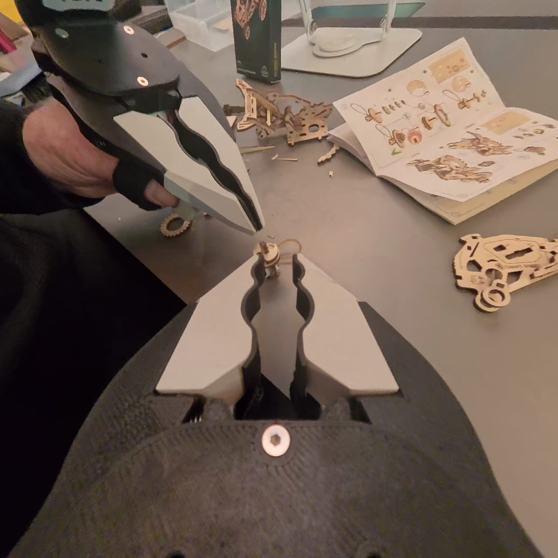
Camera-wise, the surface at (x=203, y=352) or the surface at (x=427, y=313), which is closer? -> The surface at (x=203, y=352).
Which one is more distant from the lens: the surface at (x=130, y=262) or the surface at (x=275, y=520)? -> The surface at (x=130, y=262).
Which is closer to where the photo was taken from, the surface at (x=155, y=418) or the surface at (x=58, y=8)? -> The surface at (x=155, y=418).
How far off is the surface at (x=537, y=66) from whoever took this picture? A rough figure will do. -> 28 centimetres.
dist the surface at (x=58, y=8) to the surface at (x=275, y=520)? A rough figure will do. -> 24 centimetres.
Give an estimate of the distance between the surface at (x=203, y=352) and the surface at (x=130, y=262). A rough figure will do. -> 21 centimetres.
